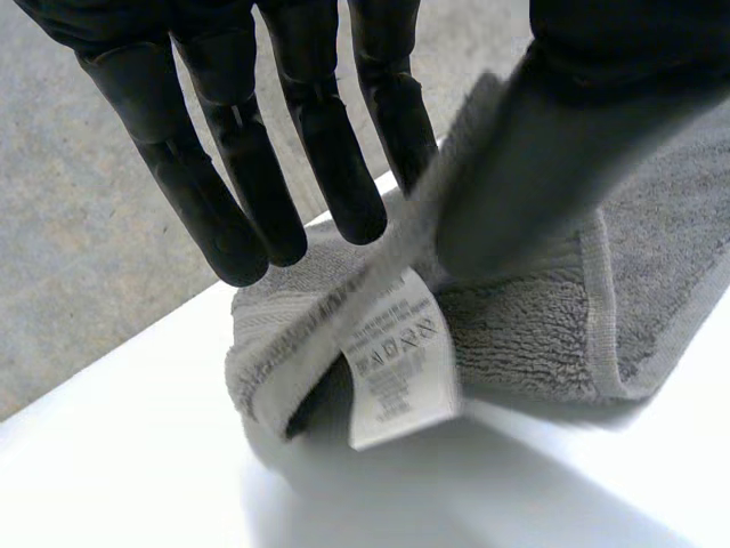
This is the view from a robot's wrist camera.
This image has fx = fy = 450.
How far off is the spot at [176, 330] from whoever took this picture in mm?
It's 523mm away.
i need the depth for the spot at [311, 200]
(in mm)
It's about 707mm away.
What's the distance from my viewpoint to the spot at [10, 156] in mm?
528mm from the camera.
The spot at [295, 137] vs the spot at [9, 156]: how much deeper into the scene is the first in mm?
Roughly 157mm.
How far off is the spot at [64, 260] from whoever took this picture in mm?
I'd estimate 564mm.
